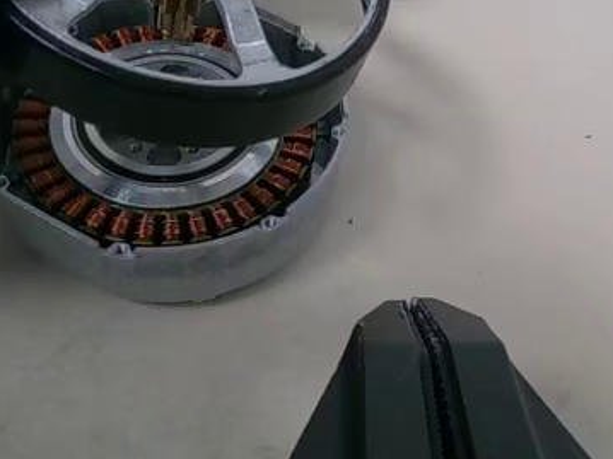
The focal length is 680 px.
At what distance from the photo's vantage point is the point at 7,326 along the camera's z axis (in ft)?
0.523

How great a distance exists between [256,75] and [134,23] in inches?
2.78

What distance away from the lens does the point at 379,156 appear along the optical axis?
0.643 feet

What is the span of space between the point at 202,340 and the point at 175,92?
70mm

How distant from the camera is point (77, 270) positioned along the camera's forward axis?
163 mm

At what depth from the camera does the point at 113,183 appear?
161 millimetres

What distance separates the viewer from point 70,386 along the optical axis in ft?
0.500

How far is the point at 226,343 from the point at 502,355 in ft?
0.332

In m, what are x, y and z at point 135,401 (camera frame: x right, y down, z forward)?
(-0.038, 0.039, 0.152)

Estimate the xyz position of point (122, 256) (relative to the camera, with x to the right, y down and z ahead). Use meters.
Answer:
(-0.041, 0.006, 0.151)

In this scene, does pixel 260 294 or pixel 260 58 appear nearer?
pixel 260 58

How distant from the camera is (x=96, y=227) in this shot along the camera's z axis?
0.154 metres

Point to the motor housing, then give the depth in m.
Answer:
(159,200), 0.159 m

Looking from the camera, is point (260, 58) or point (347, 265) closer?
point (260, 58)

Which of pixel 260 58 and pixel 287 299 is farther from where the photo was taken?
pixel 287 299

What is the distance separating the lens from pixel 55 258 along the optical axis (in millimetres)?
163

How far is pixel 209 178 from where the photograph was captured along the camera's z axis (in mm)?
164

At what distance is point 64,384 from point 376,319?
0.098 m
